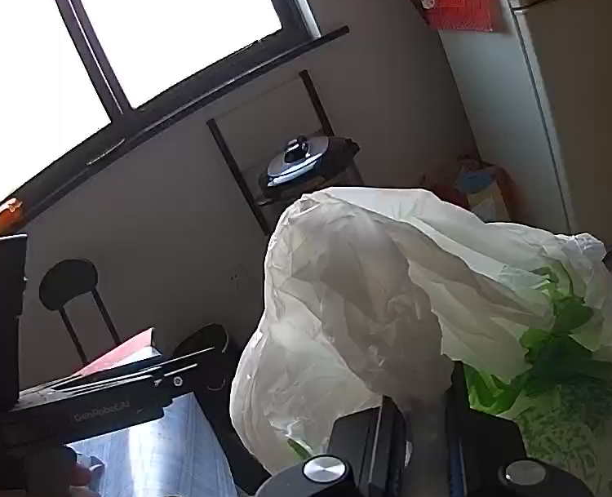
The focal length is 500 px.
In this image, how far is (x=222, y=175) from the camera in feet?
5.290

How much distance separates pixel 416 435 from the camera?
9.4 centimetres

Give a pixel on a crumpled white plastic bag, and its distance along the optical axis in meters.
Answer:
(391, 297), 0.101 meters

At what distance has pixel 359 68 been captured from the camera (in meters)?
1.619

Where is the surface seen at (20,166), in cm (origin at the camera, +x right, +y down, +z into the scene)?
(-100.6, -27.1, 152.3)

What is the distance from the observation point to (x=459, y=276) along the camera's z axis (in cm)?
11.0

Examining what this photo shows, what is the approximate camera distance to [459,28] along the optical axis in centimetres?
133.4

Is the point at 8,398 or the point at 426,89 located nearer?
the point at 8,398

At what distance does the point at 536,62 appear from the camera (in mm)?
1122

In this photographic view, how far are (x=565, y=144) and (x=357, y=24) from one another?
2.609 feet

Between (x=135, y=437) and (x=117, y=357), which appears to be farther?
(x=117, y=357)

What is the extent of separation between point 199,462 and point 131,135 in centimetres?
124.3

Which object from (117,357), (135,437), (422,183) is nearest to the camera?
(135,437)

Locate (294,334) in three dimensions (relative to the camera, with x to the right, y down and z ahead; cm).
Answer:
(-0.3, 2.1, 12.2)

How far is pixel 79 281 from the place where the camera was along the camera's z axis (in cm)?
136.7

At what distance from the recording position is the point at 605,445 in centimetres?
10.0

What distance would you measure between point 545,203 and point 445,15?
0.668m

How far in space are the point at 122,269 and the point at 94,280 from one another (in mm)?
232
